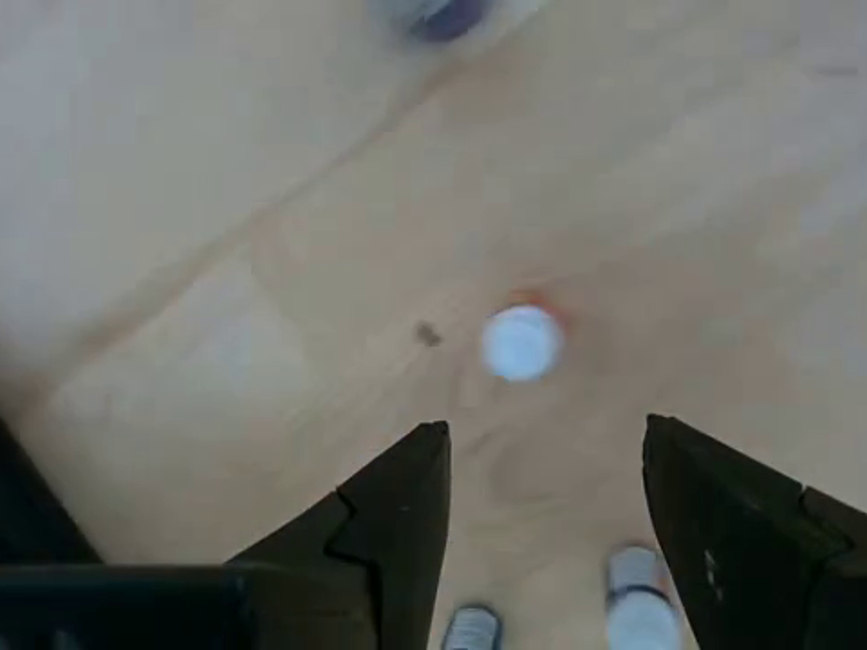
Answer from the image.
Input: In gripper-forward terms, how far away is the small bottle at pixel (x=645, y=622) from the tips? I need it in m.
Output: 0.022 meters
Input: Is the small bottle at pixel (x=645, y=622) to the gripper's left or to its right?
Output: right
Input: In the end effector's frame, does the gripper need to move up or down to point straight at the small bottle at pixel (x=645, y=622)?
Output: down
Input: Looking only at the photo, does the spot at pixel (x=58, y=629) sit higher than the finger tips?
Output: no
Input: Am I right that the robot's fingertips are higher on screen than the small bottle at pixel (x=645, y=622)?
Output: yes
